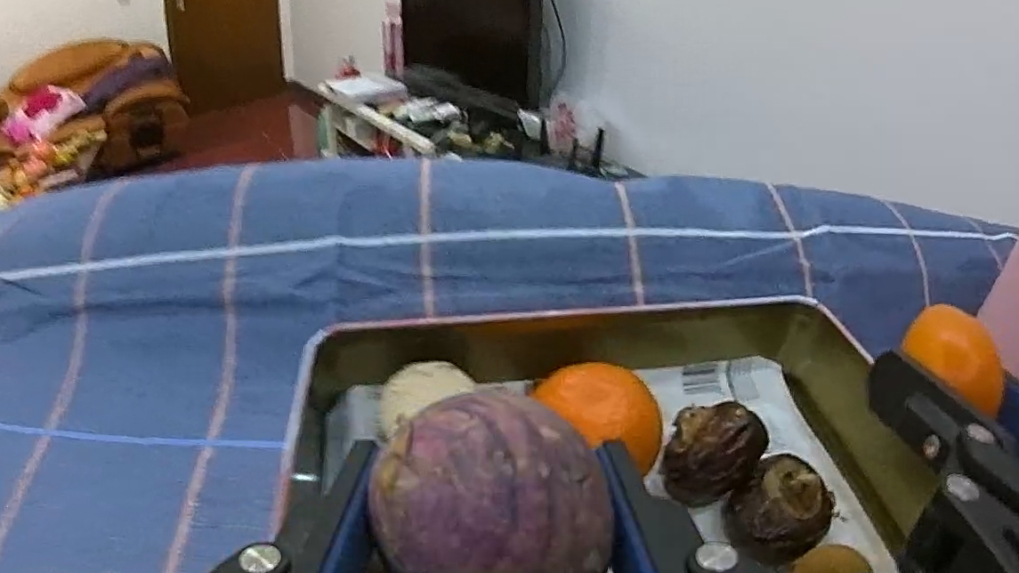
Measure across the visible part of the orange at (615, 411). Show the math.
Real size ≈ 4.1 cm
Edges: (563, 368), (660, 448)
Size in the image = √((660 − 563)² + (448 − 368)²) = 126 px
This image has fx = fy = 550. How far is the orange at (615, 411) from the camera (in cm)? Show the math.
Distance = focal length × real size / size in the image = 550 × 4.1 / 126 = 17.9 cm
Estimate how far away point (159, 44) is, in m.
3.07
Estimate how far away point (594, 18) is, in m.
1.29
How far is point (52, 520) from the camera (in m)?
0.15
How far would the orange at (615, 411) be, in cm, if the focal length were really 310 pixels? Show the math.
Distance = focal length × real size / size in the image = 310 × 4.1 / 126 = 10.1 cm
